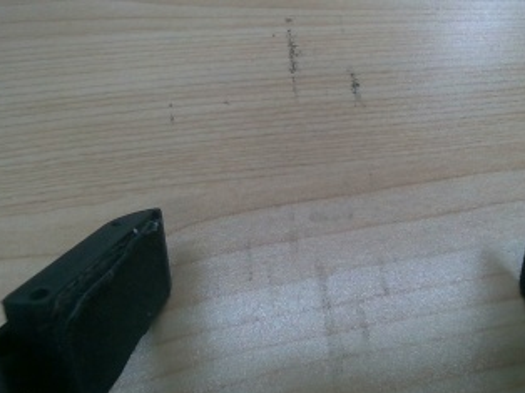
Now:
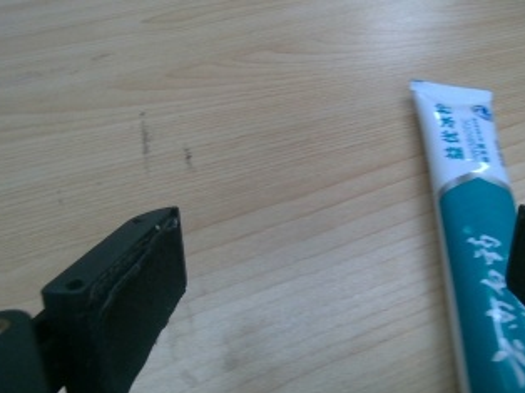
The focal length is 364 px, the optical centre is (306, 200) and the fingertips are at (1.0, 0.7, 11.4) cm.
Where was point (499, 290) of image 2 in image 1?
out of view
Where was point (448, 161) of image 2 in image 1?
out of view
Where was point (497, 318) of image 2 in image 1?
out of view
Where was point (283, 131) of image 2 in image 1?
[494, 69]
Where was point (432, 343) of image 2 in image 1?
out of view
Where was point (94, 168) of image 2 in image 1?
[221, 81]
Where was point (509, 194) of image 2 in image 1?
out of view
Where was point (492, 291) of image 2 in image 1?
out of view
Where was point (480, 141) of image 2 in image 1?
out of view
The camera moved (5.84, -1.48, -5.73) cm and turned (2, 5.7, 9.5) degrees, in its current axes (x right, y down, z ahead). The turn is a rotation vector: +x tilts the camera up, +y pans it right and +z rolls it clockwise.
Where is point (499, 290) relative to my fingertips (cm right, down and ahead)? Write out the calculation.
Same point in image 1: out of view, so can't triangulate
Depth ≈ 13.0 cm
Right of the camera = (x − centre x) × depth ÷ focal length = (499 − 306) × 13.0 ÷ 364 = 6.9 cm
Down from the camera = (y − centre y) × depth ÷ focal length = (290 − 200) × 13.0 ÷ 364 = 3.2 cm
Offset = (right, down, depth) − fingertips = (6.9, 3.2, 13.0) − (1.0, 0.7, 11.4) = (5.9, 2.5, 1.6) cm
Is that point where the fingertips would close? no
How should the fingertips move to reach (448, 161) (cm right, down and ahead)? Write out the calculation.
Same point in image 1: out of view, so can't triangulate
Depth ≈ 16.4 cm
Right of the camera = (x − centre x) × depth ÷ focal length = (448 − 306) × 16.4 ÷ 364 = 6.4 cm
Down from the camera = (y − centre y) × depth ÷ focal length = (161 − 200) × 16.4 ÷ 364 = -1.8 cm
Offset = (right, down, depth) − fingertips = (6.4, -1.8, 16.4) − (1.0, 0.7, 11.4) = (5.4, -2.5, 5.0) cm
Is that point where the fingertips would close? no
